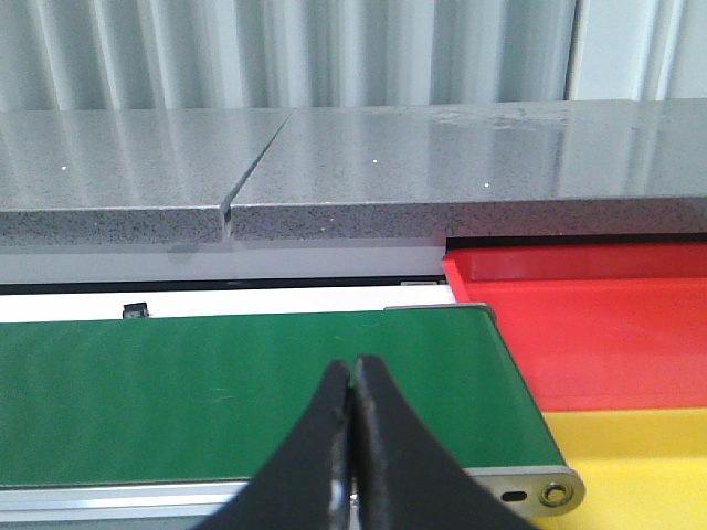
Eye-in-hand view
The TCP must translate sideways to align with the yellow tray @ x=639, y=460, by 174 mm to the right.
The TCP must translate sideways to align with the red tray @ x=602, y=322, by 221 mm to the right.
Judging by the wrist camera, the tool tip reaches alignment with the yellow tray @ x=639, y=460 by moving down.
Ignoring sideways offset, the yellow tray @ x=639, y=460 is ahead of the fingertips along the approach axis by 176 mm.
Along the gripper's pointing direction, the red tray @ x=602, y=322 lies ahead of the fingertips by 342 mm.
